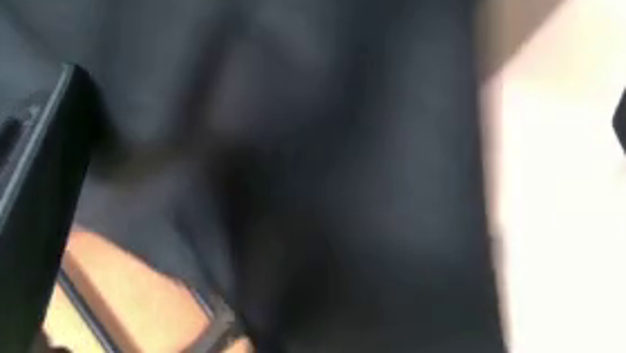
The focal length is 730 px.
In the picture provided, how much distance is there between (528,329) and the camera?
799mm

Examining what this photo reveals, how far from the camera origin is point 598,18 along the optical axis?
54.9 centimetres

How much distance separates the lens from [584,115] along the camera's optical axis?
2.097 feet

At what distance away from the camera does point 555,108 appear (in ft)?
2.111

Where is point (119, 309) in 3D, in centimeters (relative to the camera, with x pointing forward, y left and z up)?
(114.6, 30.8, -21.1)

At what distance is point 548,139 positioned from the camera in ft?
2.228

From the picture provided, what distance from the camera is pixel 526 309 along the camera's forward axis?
31.28 inches

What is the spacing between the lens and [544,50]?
0.591 meters

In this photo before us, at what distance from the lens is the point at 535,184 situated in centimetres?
74.2

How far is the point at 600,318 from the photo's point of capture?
2.317ft
